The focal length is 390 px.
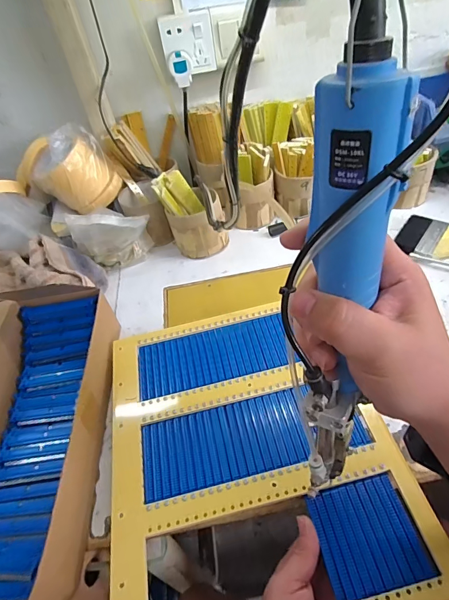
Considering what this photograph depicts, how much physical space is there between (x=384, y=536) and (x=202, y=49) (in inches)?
29.64

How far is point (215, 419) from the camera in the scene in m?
0.453

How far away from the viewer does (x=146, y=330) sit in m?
0.609

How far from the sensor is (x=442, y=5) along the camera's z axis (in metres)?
0.708

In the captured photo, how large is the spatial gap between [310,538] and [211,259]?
1.530 feet

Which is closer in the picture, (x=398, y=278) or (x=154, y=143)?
(x=398, y=278)

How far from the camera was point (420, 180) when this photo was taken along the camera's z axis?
0.700 metres

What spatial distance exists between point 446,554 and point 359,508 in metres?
0.075

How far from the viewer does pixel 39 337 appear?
21.83 inches

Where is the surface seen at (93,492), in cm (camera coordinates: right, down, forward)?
(-14.5, 21.4, 43.4)

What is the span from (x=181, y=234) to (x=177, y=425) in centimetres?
34.9

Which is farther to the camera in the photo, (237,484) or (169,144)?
(169,144)

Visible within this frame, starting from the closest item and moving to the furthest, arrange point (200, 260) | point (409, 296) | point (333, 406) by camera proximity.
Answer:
1. point (409, 296)
2. point (333, 406)
3. point (200, 260)

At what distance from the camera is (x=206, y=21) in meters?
0.645

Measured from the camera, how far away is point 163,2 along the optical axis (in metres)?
0.660

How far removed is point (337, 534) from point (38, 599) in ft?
0.849

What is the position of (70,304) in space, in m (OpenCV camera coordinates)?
(-0.222, 0.006, 0.560)

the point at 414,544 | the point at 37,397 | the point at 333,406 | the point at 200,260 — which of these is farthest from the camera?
the point at 200,260

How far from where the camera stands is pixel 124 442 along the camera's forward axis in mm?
443

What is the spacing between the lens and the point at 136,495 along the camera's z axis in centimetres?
40.3

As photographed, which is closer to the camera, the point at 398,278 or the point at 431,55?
the point at 398,278

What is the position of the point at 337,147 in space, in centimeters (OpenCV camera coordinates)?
(5.0, -6.7, 16.6)

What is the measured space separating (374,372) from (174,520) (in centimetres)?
27.9
